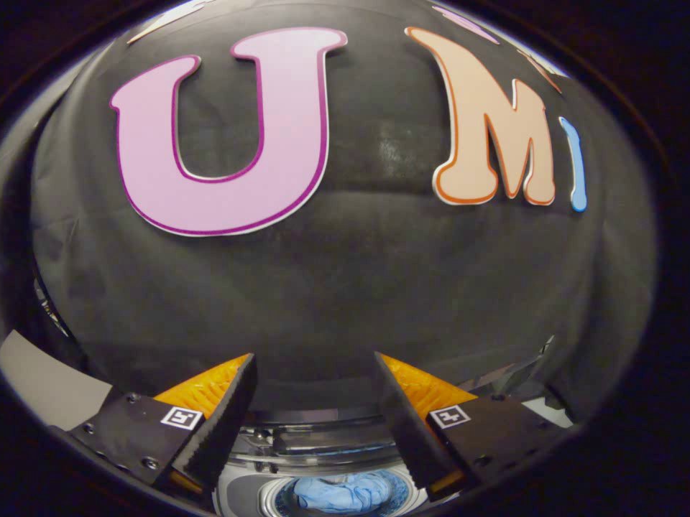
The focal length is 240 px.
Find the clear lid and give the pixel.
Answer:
[320,439]

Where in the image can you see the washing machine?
(241, 496)

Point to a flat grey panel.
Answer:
(44, 384)

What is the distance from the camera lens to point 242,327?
29.9cm

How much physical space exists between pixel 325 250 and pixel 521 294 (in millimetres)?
398

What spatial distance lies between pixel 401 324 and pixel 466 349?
0.683ft

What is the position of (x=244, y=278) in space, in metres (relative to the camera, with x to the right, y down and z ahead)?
(-0.121, 0.027, 0.263)

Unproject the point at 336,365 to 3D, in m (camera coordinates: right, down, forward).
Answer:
(-0.011, 0.205, 0.358)

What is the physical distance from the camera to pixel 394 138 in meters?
0.210

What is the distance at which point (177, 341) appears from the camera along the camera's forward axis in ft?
0.988

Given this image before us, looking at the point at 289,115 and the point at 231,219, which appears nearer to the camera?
the point at 289,115

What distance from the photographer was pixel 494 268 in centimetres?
31.8

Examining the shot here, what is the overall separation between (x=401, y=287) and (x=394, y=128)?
0.220 metres

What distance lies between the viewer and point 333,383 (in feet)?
1.262

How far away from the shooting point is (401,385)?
0.326ft

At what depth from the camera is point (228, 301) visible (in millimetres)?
276

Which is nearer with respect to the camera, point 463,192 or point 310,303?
point 463,192

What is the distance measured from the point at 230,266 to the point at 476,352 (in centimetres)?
51.3

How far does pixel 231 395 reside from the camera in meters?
0.081

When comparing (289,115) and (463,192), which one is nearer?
(289,115)
